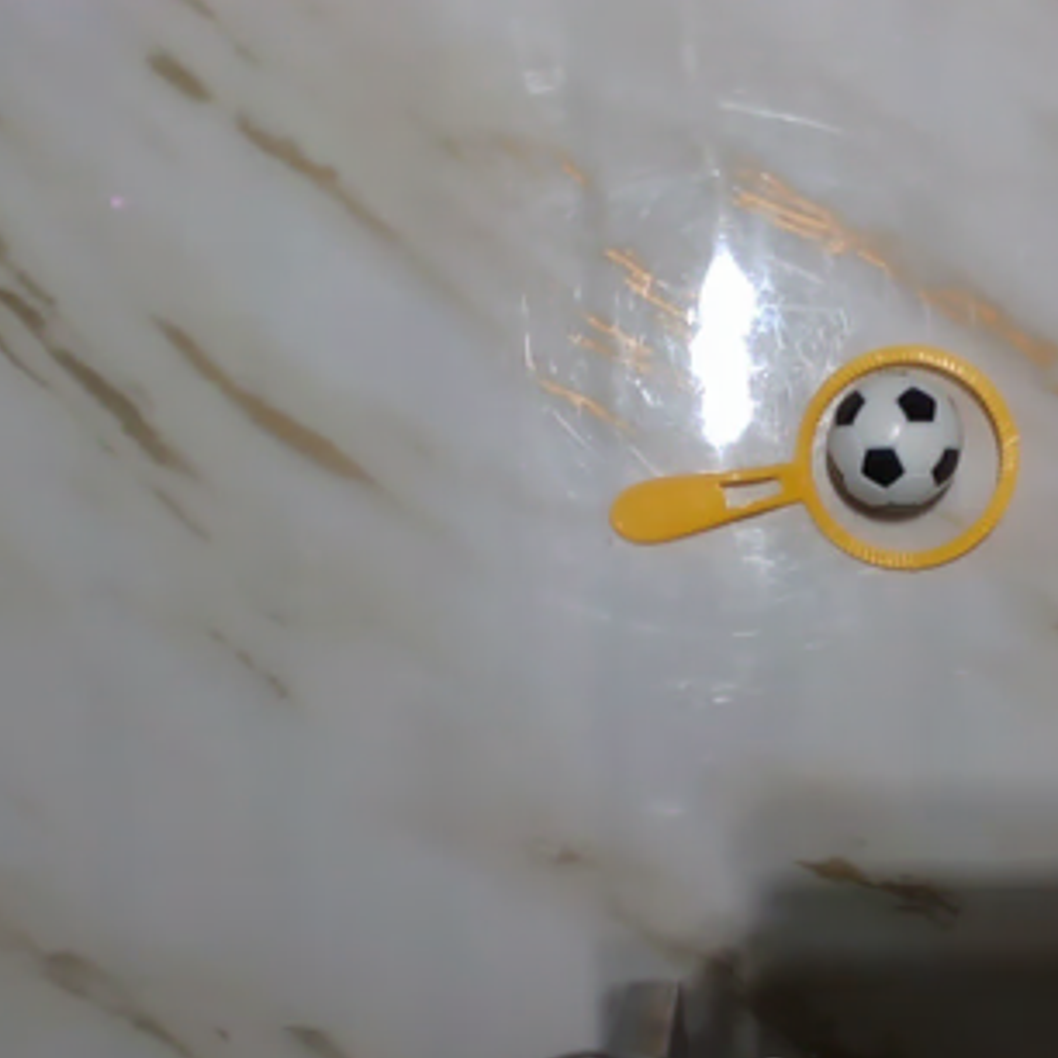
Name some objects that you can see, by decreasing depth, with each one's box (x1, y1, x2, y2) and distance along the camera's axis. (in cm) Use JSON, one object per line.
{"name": "yellow plastic bubble wand", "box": [612, 346, 1017, 570], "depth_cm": 42.6}
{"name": "small soccer ball", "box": [826, 370, 961, 512], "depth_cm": 39.2}

